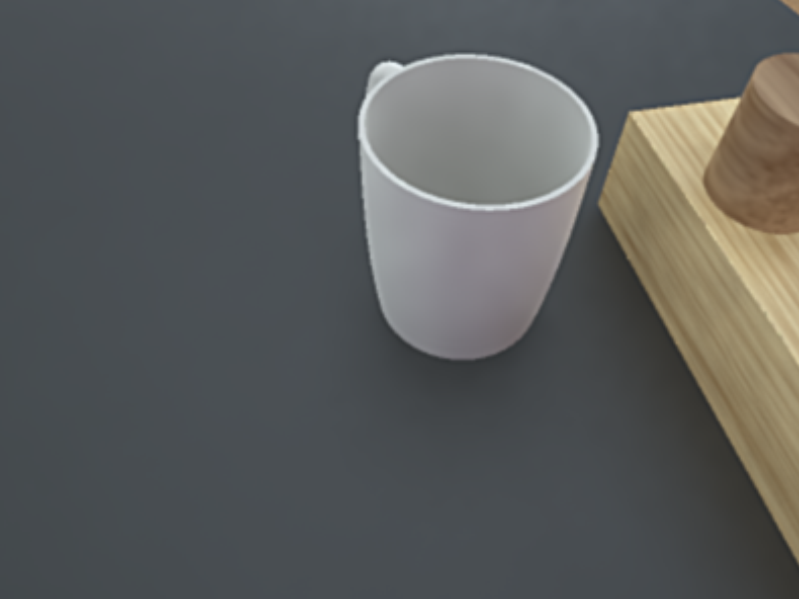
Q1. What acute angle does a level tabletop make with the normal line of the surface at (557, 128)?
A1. 0°

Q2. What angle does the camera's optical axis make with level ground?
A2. 53°

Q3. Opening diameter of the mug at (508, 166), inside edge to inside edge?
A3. 76 mm

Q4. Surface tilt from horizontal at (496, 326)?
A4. 85°

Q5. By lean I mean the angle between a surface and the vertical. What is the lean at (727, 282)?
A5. 0°

